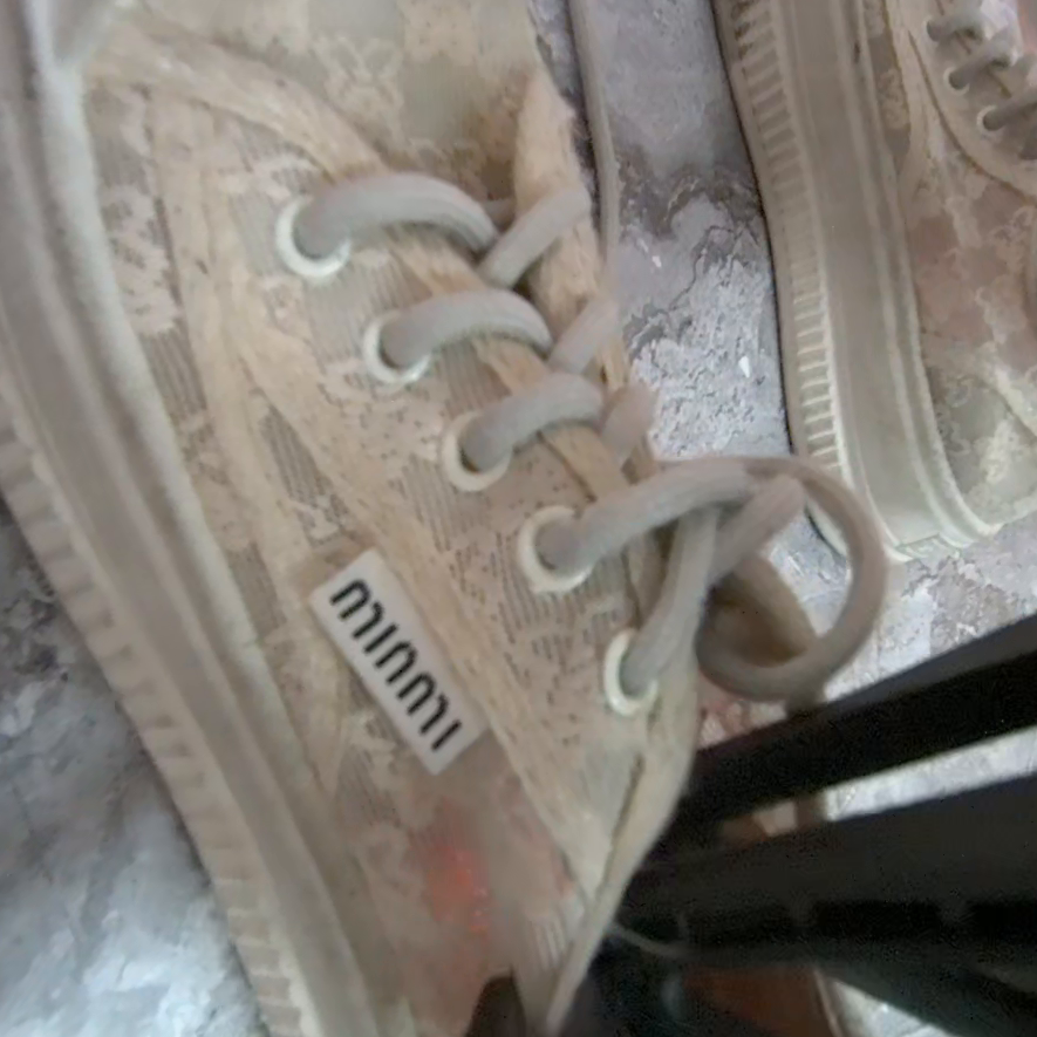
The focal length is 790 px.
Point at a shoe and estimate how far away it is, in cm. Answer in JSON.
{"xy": [225, 109], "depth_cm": 9.4}
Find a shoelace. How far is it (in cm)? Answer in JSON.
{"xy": [724, 504], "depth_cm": 9.7}
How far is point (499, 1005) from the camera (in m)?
0.085
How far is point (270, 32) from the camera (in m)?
0.100
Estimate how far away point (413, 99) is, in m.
0.113
